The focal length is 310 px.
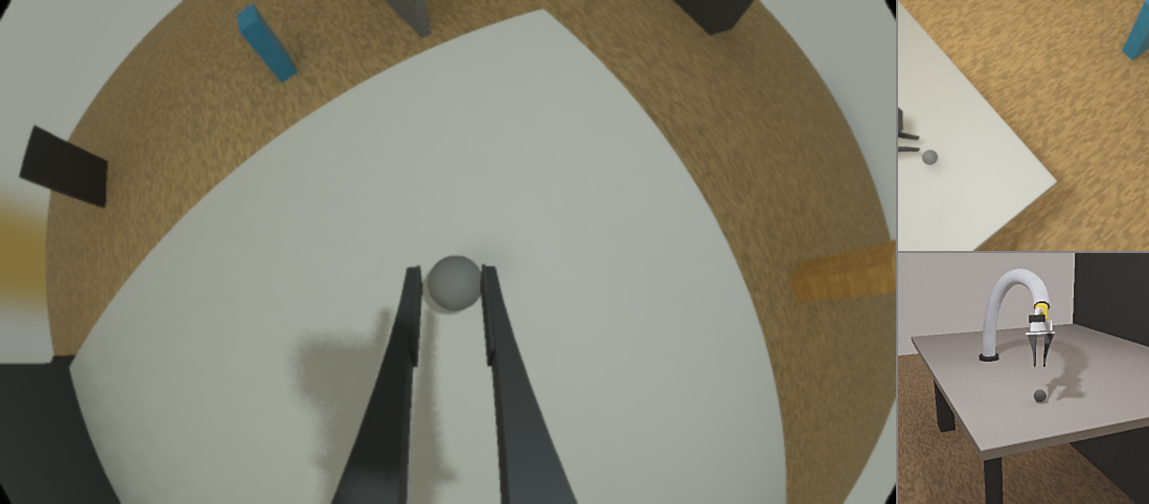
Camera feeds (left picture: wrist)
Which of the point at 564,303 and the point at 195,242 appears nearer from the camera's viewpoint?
the point at 564,303

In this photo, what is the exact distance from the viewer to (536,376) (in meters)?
0.226

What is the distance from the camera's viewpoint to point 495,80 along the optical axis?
0.271 metres

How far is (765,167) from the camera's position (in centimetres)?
111.1

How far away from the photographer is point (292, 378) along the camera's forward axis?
23.9cm

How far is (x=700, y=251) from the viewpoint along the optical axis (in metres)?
0.230

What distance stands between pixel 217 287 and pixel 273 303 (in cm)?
7.8

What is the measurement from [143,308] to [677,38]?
2.545m

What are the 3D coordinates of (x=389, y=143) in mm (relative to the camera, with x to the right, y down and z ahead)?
(-52, -97, 267)

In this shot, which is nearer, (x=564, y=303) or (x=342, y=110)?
(x=564, y=303)

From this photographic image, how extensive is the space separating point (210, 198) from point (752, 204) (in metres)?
2.059

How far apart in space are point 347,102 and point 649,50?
1887 mm

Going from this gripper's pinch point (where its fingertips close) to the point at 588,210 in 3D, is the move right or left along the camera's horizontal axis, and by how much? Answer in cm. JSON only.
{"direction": "right", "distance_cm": 11.7}

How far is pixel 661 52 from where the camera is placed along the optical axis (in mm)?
1264

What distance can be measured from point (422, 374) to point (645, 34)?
2130 mm

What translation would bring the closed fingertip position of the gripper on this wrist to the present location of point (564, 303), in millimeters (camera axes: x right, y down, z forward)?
(91, 31, 106)

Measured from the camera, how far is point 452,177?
257 millimetres

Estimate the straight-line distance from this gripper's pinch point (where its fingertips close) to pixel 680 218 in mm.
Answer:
246

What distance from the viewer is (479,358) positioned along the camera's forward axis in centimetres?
23.2

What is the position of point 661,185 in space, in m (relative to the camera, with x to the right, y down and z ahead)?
(0.200, -0.062, 0.243)

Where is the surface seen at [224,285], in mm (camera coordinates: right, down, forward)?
(-224, 33, 258)

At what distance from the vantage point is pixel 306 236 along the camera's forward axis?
259 millimetres

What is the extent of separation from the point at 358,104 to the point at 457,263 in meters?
0.193

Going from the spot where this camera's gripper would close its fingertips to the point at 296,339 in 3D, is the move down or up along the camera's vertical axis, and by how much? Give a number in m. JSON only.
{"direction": "down", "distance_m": 0.067}
